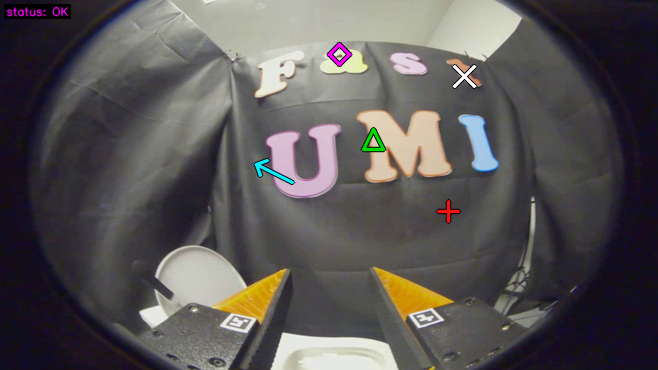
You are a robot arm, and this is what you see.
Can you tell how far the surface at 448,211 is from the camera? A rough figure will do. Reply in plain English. The surface at 448,211 is at a depth of 25 inches.
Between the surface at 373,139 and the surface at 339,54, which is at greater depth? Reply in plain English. Of the surface at 373,139 and the surface at 339,54, the one sitting further away is the surface at 339,54.
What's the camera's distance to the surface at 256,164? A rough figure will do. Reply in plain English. The depth of the surface at 256,164 is 31 inches.
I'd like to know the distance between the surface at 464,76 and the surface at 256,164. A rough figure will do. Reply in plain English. Measured in 3D, the distance from the surface at 464,76 to the surface at 256,164 is 50 inches.
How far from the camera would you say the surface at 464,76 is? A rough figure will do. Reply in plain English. The surface at 464,76 lies at roughly 29 inches from the camera.
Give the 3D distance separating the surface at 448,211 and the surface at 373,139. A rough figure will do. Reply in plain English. The distance from the surface at 448,211 to the surface at 373,139 is 17 inches.
